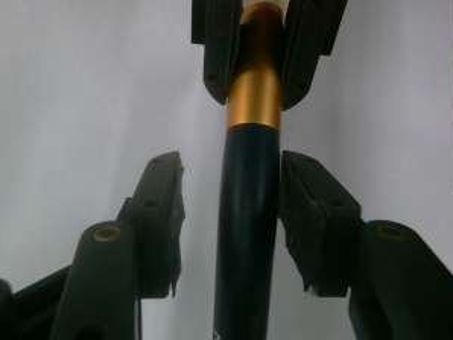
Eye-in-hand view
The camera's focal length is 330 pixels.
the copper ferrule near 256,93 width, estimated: 14 mm
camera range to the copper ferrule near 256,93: 99 mm
